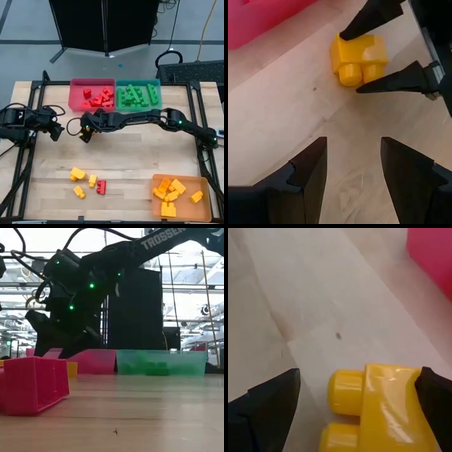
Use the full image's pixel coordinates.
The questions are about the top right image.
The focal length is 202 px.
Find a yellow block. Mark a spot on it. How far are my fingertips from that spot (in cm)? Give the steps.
Where the fingertips would meet: at (354, 149), depth ≈ 11.0 cm
Yellow block: at (358, 57), depth ≈ 24.2 cm
Ahead = object depth - fingertip depth = 24.2 - 11.0 = 13.2 cm
Right of the fingertips ≈ 1.7 cm
Down from the fingertips ≈ -8.7 cm
Total distance = √(ahead² + right² + down²) = √(13.2² + 1.7² + (-8.7)²) = 15.9 cm
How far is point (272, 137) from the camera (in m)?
0.222
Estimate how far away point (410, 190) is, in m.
0.071
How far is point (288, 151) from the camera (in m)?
0.224
